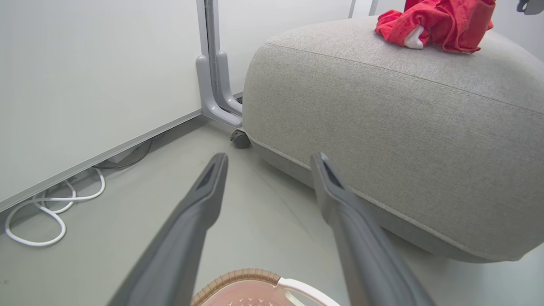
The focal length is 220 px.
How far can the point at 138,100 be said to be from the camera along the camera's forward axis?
0.523m

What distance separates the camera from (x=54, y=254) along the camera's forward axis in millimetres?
400

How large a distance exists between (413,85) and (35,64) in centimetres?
59.9

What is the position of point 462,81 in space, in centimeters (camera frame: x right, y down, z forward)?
(24.4, -9.2, 26.5)

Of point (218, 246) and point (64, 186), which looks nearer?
point (218, 246)

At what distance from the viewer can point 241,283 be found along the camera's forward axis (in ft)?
0.841

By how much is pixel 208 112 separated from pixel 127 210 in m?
0.357

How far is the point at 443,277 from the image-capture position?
0.400 meters

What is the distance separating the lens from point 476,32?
0.929 ft

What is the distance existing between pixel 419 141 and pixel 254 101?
1.010 ft

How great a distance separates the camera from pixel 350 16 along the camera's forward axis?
1288 millimetres

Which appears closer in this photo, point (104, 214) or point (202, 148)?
point (104, 214)

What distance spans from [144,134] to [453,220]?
26.43 inches

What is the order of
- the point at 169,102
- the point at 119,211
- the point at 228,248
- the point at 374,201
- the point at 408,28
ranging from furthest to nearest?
the point at 169,102, the point at 119,211, the point at 228,248, the point at 374,201, the point at 408,28

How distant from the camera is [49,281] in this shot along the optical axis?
0.365 meters

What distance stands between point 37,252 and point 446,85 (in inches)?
28.91

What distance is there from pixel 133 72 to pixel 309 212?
513 mm

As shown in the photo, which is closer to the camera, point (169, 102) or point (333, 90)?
point (333, 90)

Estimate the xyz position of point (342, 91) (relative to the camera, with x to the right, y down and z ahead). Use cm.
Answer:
(11.0, -9.6, 33.7)

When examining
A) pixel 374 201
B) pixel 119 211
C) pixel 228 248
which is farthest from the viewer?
pixel 119 211

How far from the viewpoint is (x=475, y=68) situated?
0.275m

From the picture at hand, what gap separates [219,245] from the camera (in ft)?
1.443

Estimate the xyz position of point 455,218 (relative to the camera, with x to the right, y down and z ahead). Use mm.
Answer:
(265, 95, 306)
